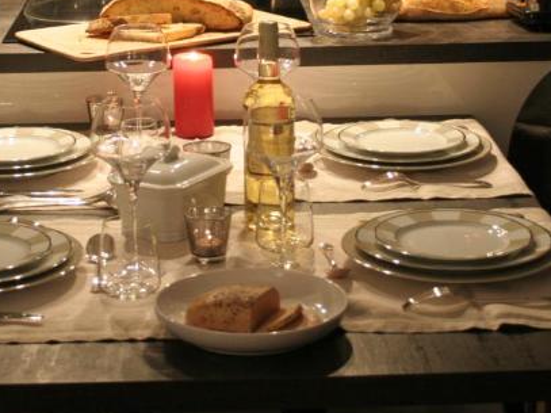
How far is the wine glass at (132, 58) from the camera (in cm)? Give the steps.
Edges: (136, 21), (136, 106)
Actual span ≈ 13.3 cm
Span in the image = 106 - 21 = 85 px
Focal length ≈ 1480 px
Depth = focal length * actual span / span in the image = 1480 * 13.3 / 85 = 231.6 cm
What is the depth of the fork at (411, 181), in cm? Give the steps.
Edges: (362, 182), (490, 182)
Actual span ≈ 19.9 cm
Span in the image = 490 - 362 = 128 px
Depth = focal length * actual span / span in the image = 1480 * 19.9 / 128 = 230.1 cm
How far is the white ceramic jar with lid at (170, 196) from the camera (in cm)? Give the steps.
Edges: (109, 179), (227, 179)
Actual span ≈ 16.1 cm
Span in the image = 227 - 109 = 118 px
Depth = focal length * actual span / span in the image = 1480 * 16.1 / 118 = 201.9 cm
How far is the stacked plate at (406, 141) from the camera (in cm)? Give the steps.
Edges: (321, 144), (490, 144)
Actual span ≈ 27.5 cm
Span in the image = 490 - 321 = 169 px
Depth = focal length * actual span / span in the image = 1480 * 27.5 / 169 = 240.8 cm
